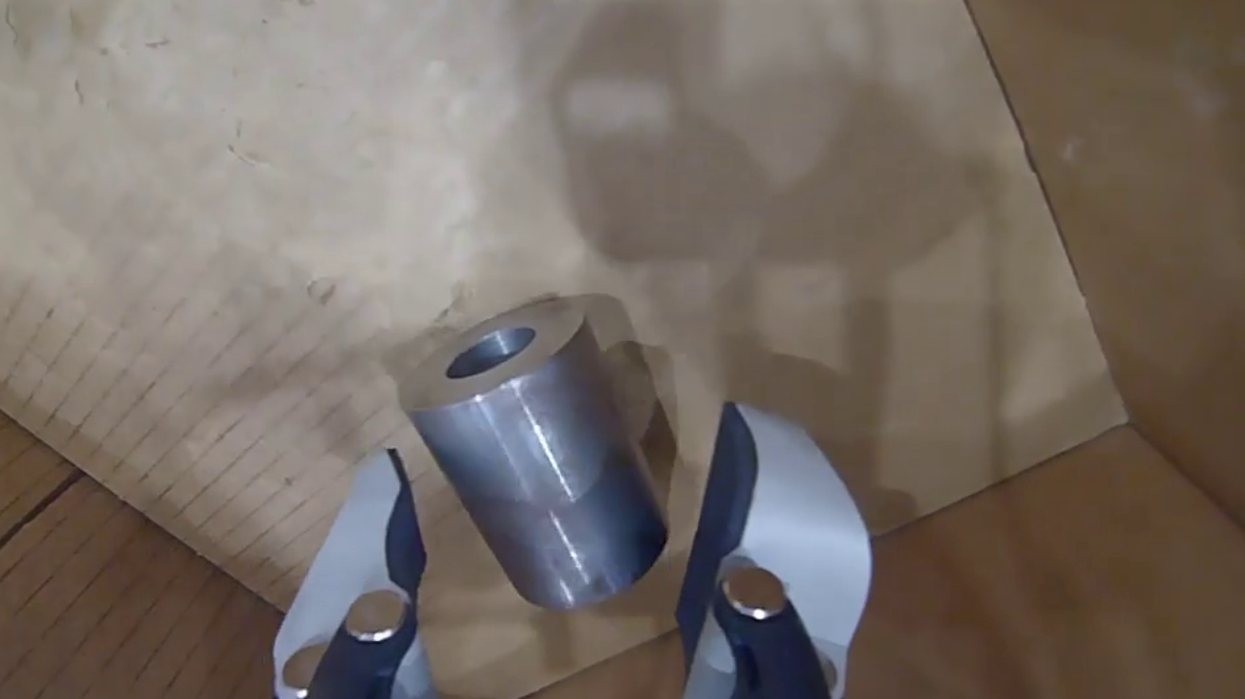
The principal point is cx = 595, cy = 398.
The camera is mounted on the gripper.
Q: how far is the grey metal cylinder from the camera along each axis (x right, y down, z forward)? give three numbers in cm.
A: (-0.9, 0.2, 10.7)
